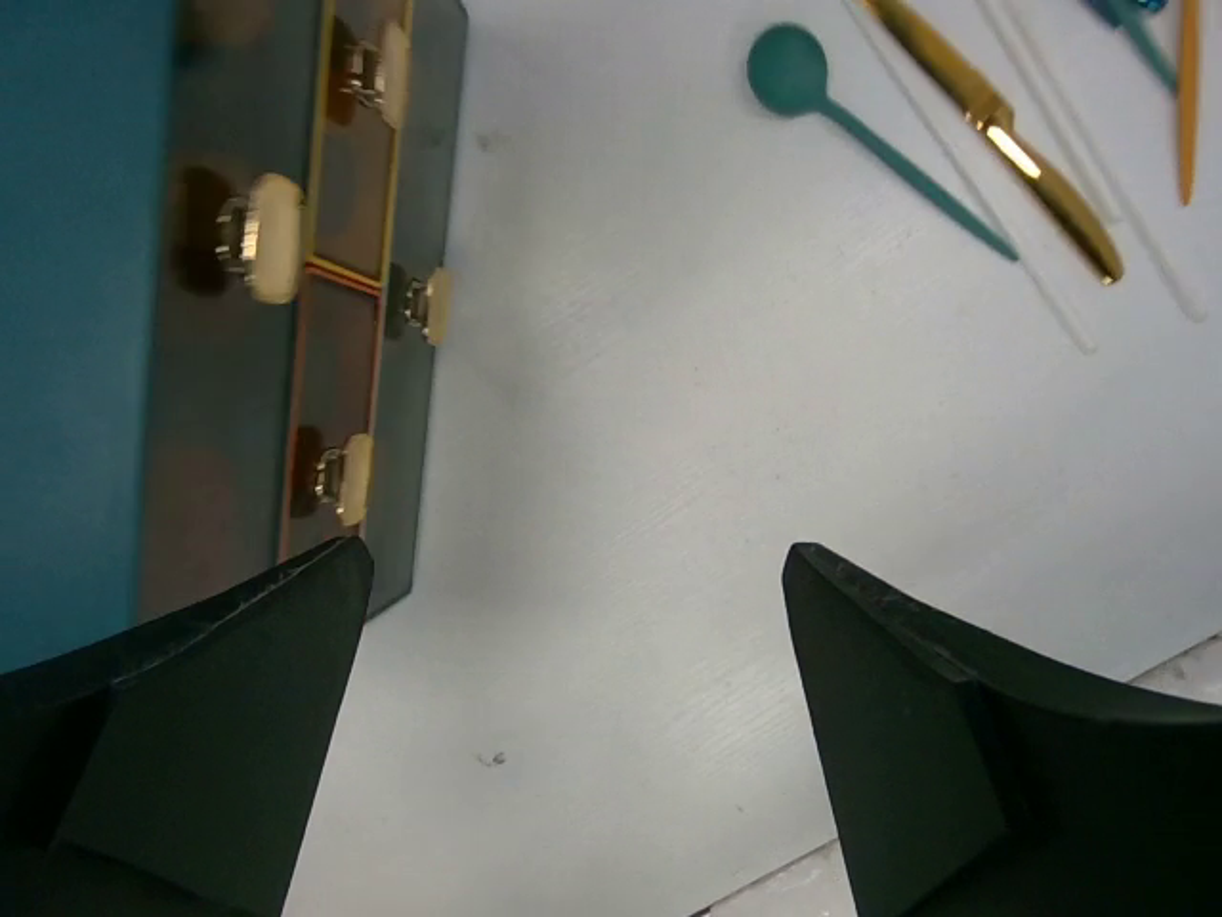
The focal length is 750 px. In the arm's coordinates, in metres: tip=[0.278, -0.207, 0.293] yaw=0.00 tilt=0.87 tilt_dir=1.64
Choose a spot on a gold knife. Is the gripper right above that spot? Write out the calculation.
Gold knife: pixel (961, 81)
Spot straight below the gripper: (632, 492)
Offset right in the picture ≈ 0.173 m
Offset up in the picture ≈ 0.220 m
Picture right, in the arm's axes = (cos(yaw), sin(yaw)) = (cos(0.00), sin(0.00)) = (1.000, 0.000)
Picture up, in the arm's axes = (-sin(yaw), cos(yaw)) = (0.000, 1.000)
Move = offset right × picture right + offset up × picture up = 0.173 × (1.000, 0.000) + 0.220 × (0.000, 1.000) = (0.173, 0.220) m
New position = tip + move = (0.278, -0.207) + (0.173, 0.220) = (0.451, 0.013) m
Distance to move = √(0.173² + 0.220²) = 0.280 m
Lined up (within 0.02 m)? 0.280 ≥ 0.02, so no
